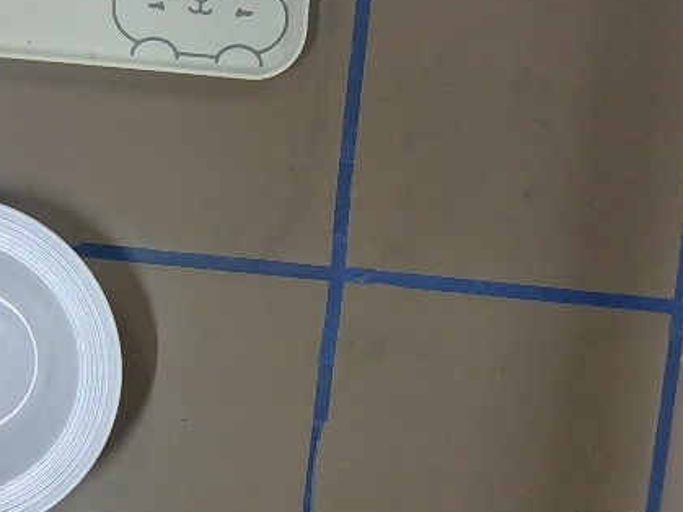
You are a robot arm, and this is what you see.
At what distance from the camera does point [189, 459] appear? Answer in a sentence. Point [189, 459] is at a depth of 513 mm.
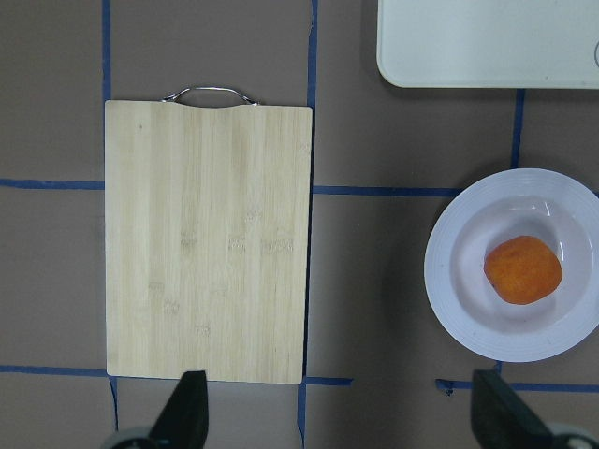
At what distance from the camera does point [46, 30] appear? Answer in a sentence. Point [46, 30] is at a depth of 505 mm.
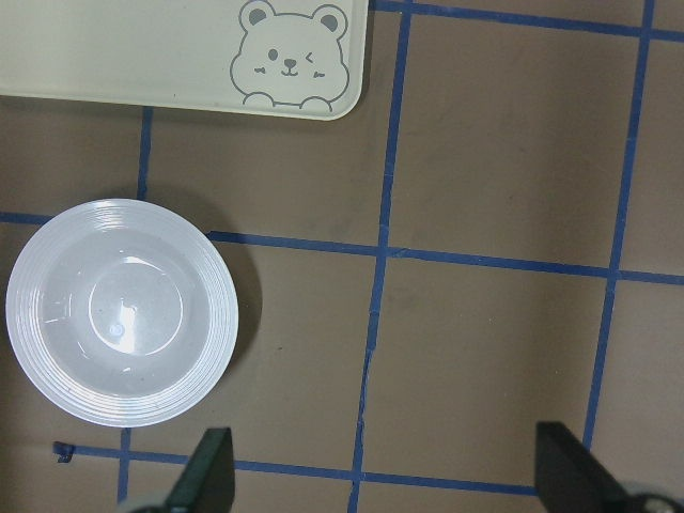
At what distance from the camera does point [34, 284] appear? Answer in a sentence. Point [34, 284] is at a depth of 475 mm.
